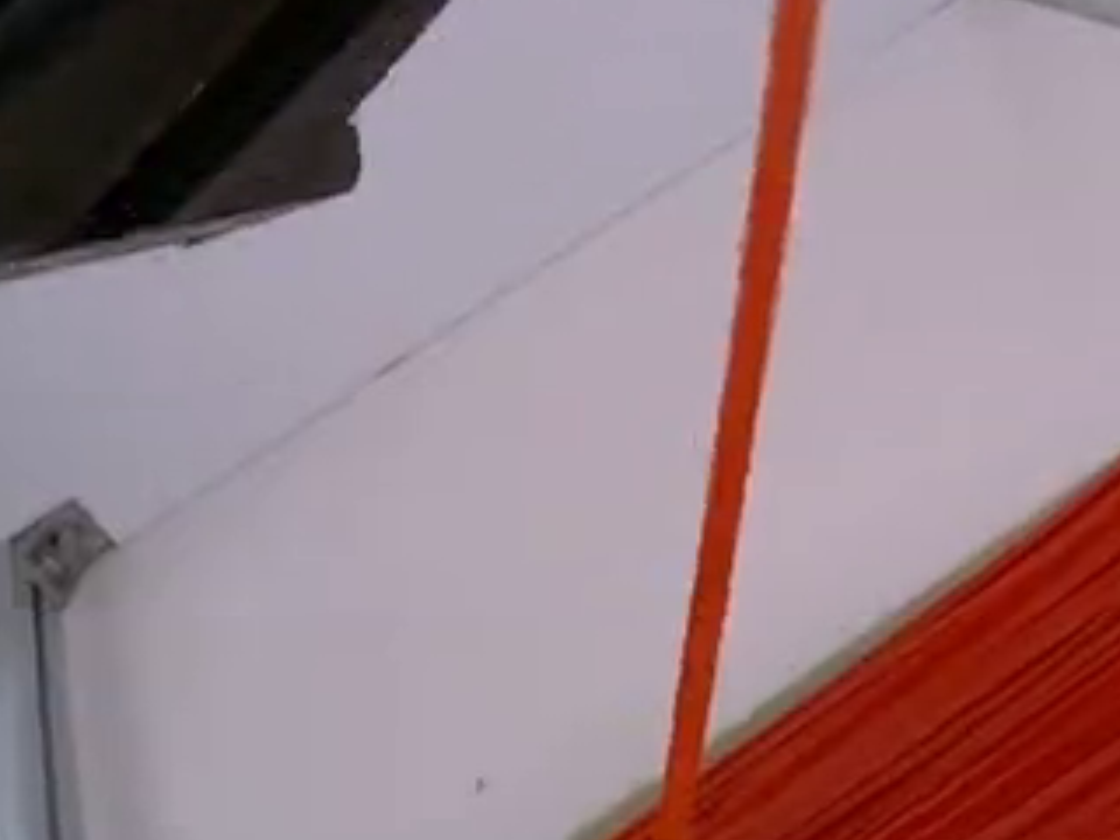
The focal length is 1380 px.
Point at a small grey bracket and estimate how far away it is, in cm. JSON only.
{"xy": [64, 540], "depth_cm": 75.8}
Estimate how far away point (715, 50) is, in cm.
80.3
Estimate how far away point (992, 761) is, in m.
0.44
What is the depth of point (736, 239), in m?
0.75
